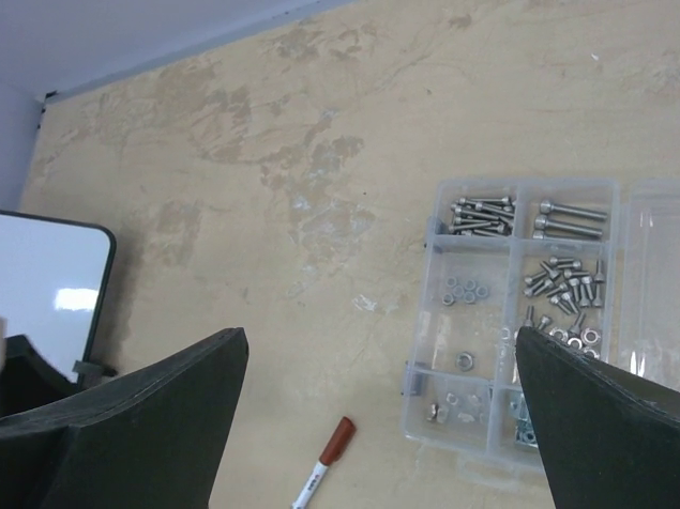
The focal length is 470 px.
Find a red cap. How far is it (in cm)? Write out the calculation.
Pixel: (343, 434)
Edge pixels: (325, 465), (350, 421)
Span in the image = √((350 - 325)² + (465 - 421)²) = 51 px
Real span ≈ 4.3 cm
Distance from the camera = focal length · real span / span in the image = 470 · 4.3 / 51 = 39.6 cm
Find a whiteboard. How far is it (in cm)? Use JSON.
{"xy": [24, 263], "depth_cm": 51.9}
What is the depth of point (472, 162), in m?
0.406
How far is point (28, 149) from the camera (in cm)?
79.0
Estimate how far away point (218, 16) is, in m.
0.597
